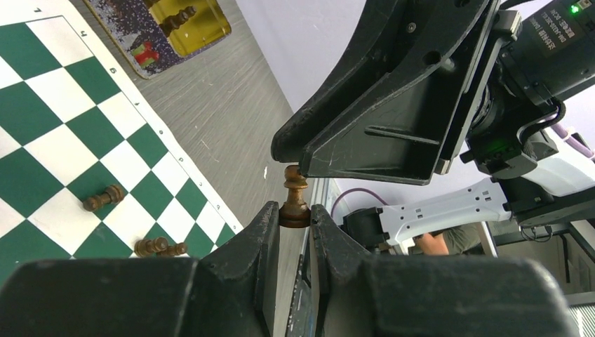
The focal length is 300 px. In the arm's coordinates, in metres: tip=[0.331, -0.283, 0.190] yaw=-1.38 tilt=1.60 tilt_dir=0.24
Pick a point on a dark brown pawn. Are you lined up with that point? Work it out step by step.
Dark brown pawn: at (112, 196)
Where the gripper would land if lowered straight down: (80, 281)
Offset right in the picture ≈ -0.014 m (measured in the arm's xy plane; from this camera angle, the point appears right of the landing spot)
Offset up in the picture ≈ 0.063 m
Picture right, in the arm's axes = (cos(yaw), sin(yaw)) = (cos(-1.38), sin(-1.38)) = (0.190, -0.982)
Picture up, in the arm's axes = (-sin(yaw), cos(yaw)) = (0.982, 0.190)
Move = offset right * picture right + offset up * picture up = -0.014 * (0.190, -0.982) + 0.063 * (0.982, 0.190) = (0.059, 0.026) m
Target = tip + move = (0.331, -0.283) + (0.059, 0.026) = (0.390, -0.257) m
Distance to move = sqrt(0.059^2 + 0.026^2) = 0.064 m
Lined up (within 0.02 m)? 0.064 >= 0.02, so no
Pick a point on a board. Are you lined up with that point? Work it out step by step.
Board: at (88, 140)
Where the gripper would land if lowered straight down: (80, 281)
Offset right in the picture ≈ -0.050 m (measured in the arm's xy plane; from this camera angle, the point appears right of the landing spot)
Offset up in the picture ≈ 0.101 m
Picture right, in the arm's axes = (cos(yaw), sin(yaw)) = (cos(-1.38), sin(-1.38)) = (0.190, -0.982)
Picture up, in the arm's axes = (-sin(yaw), cos(yaw)) = (0.982, 0.190)
Move = offset right * picture right + offset up * picture up = -0.050 * (0.190, -0.982) + 0.101 * (0.982, 0.190) = (0.090, 0.068) m
Target = tip + move = (0.331, -0.283) + (0.090, 0.068) = (0.421, -0.215) m
Distance to move = sqrt(0.090^2 + 0.068^2) = 0.113 m
Lined up (within 0.02 m)? 0.113 >= 0.02, so no
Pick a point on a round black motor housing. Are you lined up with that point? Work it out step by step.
Round black motor housing: at (548, 60)
Where the gripper would land if lowered straight down: (80, 281)
Offset right in the picture ≈ 0.054 m
Offset up in the picture ≈ 0.090 m
Picture right, in the arm's axes = (cos(yaw), sin(yaw)) = (cos(-1.38), sin(-1.38)) = (0.190, -0.982)
Picture up, in the arm's axes = (-sin(yaw), cos(yaw)) = (0.982, 0.190)
Move = offset right * picture right + offset up * picture up = 0.054 * (0.190, -0.982) + 0.090 * (0.982, 0.190) = (0.099, -0.036) m
Target = tip + move = (0.331, -0.283) + (0.099, -0.036) = (0.430, -0.319) m
Distance to move = sqrt(0.099^2 + (-0.036)^2) = 0.105 m
Lined up (within 0.02 m)? 0.105 >= 0.02, so no
